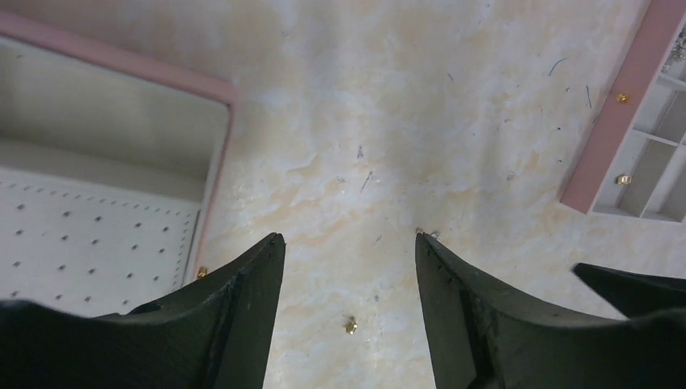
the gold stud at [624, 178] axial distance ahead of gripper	17.0 centimeters
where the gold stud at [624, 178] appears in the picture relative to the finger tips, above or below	above
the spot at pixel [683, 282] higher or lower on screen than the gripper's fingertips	lower
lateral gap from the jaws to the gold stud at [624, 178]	right 29.4 centimeters
